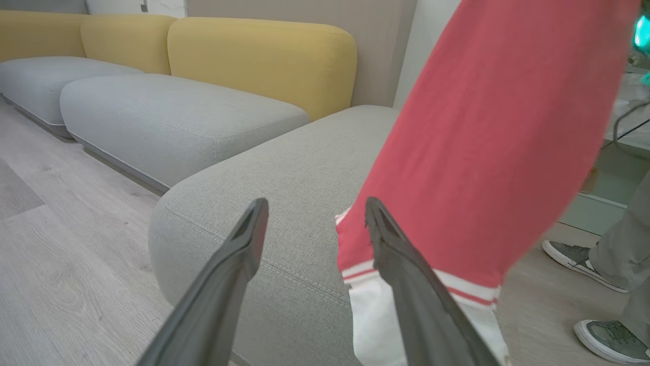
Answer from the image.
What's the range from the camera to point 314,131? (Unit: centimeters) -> I'd say 75.0 centimeters.
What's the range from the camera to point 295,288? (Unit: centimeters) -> 32.9 centimeters.
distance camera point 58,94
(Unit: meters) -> That's 1.154 meters.
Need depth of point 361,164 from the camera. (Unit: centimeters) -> 57.1 centimeters.
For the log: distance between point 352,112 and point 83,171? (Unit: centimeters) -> 122.8 centimeters or so.
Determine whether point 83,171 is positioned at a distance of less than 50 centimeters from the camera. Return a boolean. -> false
